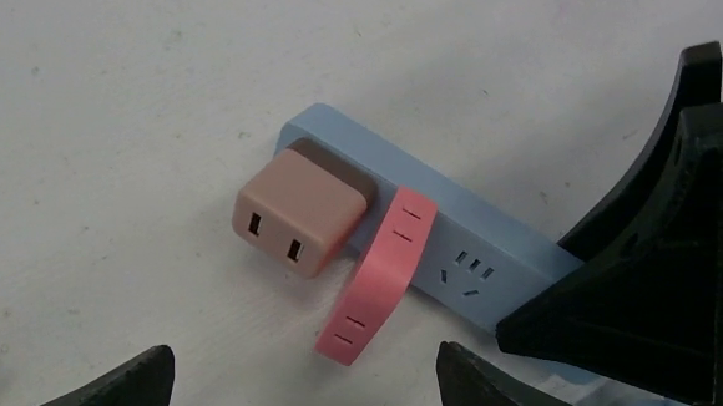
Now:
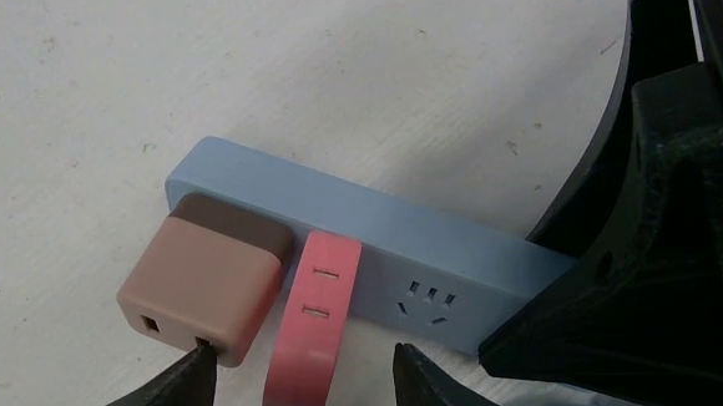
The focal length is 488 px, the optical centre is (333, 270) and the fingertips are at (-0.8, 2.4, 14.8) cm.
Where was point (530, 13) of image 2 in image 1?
[572, 96]
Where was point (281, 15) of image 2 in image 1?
[374, 55]
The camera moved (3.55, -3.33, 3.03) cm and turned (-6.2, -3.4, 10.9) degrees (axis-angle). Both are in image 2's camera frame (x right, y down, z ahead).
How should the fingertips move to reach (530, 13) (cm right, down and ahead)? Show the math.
Same point in image 1: (572, 96)
Lens distortion: small
With the camera's turn undone = (572, 96) rotated by (6.2, 3.4, -10.9) degrees = (577, -22)
Shift in x = 577 - 530 = 47 px
Pixels from centre = 577 - 333 = 244 px
Depth = (focal length * move right - pixels from centre * move ahead) / shift = (488 * 3.55 - 244 * 3.03) / 47 = (1732.4 - 739.32) / 47 = 993.08 / 47 = 21.1 cm
Right of the camera: about 8.6 cm
Down from the camera: about -11.3 cm
Offset = (right, down, depth) - fingertips = (8.6, -11.3, 21.1) - (-0.8, 2.4, 14.8) = (9.4, -13.7, 6.3) cm
Between the fingers? no
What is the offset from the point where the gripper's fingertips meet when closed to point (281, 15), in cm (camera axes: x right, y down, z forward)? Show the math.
Same point in image 1: (374, 55)
Lens distortion: small
With the camera's turn undone = (374, 55) rotated by (6.2, 3.4, -10.9) degrees = (357, -19)
Shift in x = 357 - 281 = 76 px
Pixels from centre = 357 - 333 = 24 px
Depth = (focal length * move right - pixels from centre * move ahead) / shift = (488 * 3.55 - 24 * 3.03) / 76 = (1732.4 - 72.72) / 76 = 1659.68 / 76 = 21.8 cm
Right of the camera = (x - centre x) * depth / focal length = (281 - 333) * 21.8 / 488 = -2.3 cm
Down from the camera = (y - centre y) * depth / focal length = (15 - 270) * 21.8 / 488 = -11.4 cm
Offset = (right, down, depth) - fingertips = (-2.3, -11.4, 21.8) - (-0.8, 2.4, 14.8) = (-1.5, -13.8, 7.0) cm
Between the fingers? no
